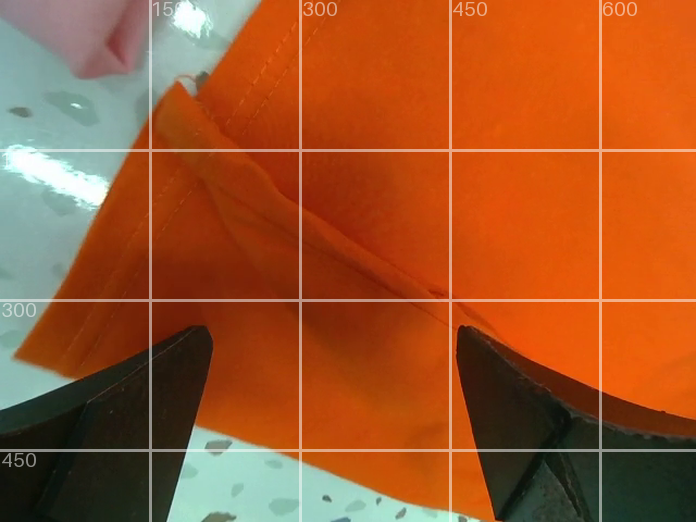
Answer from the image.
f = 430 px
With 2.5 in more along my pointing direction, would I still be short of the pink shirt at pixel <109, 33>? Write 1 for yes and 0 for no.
0
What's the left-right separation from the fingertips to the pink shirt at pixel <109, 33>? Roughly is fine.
2 in left
